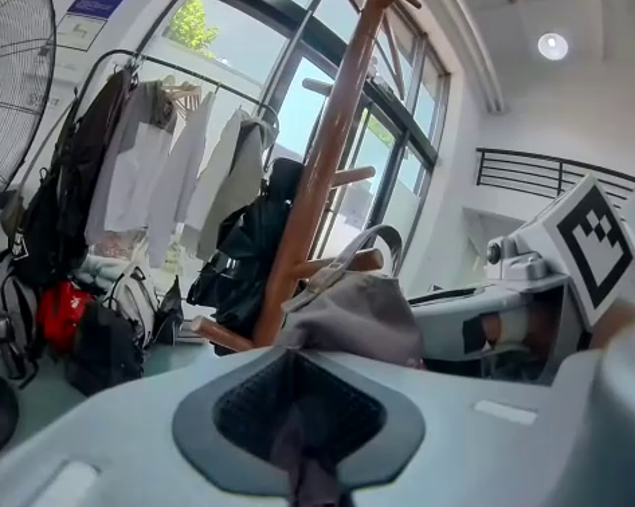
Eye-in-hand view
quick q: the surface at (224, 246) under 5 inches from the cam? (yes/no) no
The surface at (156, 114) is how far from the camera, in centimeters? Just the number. 59
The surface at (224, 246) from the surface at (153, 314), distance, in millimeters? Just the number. 975
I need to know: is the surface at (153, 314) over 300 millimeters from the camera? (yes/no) yes
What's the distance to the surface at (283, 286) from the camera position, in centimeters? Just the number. 21
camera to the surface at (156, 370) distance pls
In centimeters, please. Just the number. 71
